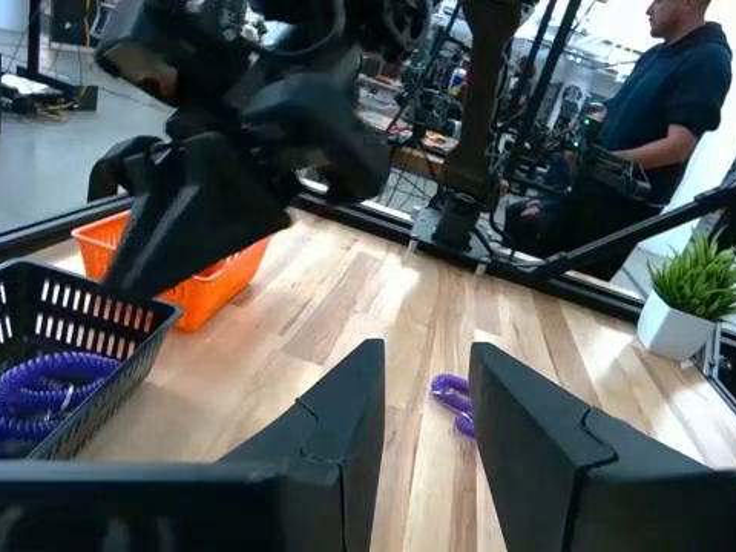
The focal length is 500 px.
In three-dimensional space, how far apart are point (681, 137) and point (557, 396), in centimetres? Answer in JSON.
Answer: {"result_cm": 153.2}
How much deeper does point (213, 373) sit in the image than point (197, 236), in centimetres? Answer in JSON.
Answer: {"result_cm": 13.5}
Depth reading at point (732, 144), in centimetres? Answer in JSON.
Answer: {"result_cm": 306.9}
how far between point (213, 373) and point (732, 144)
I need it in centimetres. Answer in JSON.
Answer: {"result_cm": 377.1}
